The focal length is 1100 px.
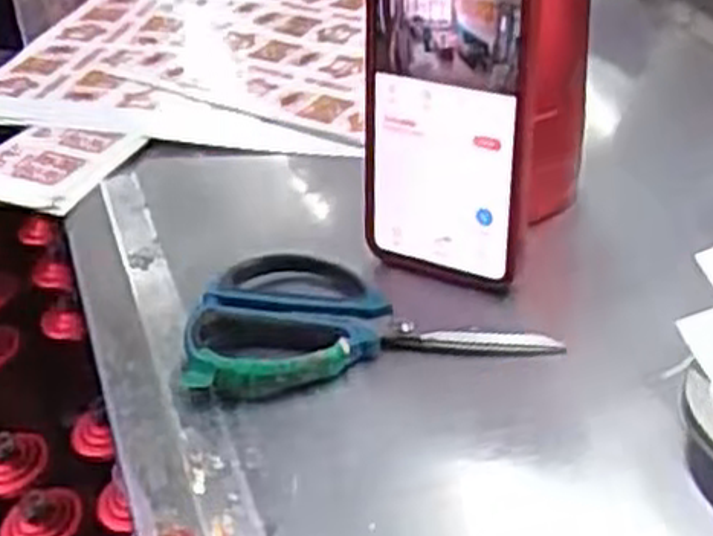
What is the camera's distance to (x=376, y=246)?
0.55m

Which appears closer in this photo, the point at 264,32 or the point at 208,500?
the point at 208,500

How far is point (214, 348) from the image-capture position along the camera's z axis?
49.3 cm

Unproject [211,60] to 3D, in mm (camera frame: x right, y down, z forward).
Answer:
(-100, -143, 759)

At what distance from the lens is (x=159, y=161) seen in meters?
0.66

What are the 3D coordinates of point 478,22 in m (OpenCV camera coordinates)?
(0.053, -0.108, 0.477)

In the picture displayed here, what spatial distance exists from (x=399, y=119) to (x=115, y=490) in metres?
0.66

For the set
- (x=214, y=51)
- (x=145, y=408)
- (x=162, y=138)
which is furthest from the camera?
(x=214, y=51)

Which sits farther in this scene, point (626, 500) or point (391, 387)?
point (391, 387)

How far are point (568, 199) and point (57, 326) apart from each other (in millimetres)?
823

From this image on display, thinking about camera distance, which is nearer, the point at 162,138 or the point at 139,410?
the point at 139,410

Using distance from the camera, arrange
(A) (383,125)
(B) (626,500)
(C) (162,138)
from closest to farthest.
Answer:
(B) (626,500) < (A) (383,125) < (C) (162,138)

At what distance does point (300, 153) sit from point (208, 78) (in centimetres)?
11.6

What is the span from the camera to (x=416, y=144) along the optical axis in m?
0.52

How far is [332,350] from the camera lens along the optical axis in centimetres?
48.1

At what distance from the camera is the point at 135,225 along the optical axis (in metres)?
0.60

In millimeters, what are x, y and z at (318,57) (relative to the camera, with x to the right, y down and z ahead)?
(-26, -143, 746)

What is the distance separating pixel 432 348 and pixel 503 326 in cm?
3.4

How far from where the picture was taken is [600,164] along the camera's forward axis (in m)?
0.59

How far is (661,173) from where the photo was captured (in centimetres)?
58.6

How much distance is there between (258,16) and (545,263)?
14.97 inches

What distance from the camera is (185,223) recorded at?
64.3 cm

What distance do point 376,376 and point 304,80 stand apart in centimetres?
29.4
